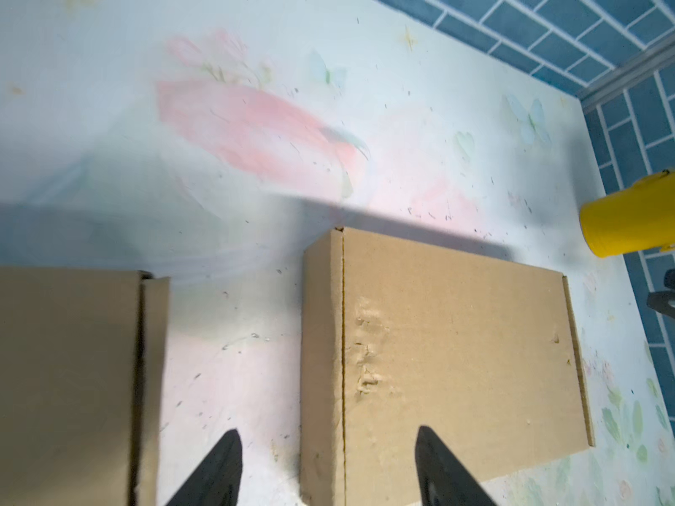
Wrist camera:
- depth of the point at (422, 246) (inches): 8.7
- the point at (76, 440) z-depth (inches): 4.0
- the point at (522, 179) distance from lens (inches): 16.9
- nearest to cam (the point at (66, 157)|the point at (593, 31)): point at (66, 157)
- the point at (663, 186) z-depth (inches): 16.5
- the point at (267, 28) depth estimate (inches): 10.7
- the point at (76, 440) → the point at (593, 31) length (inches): 30.5
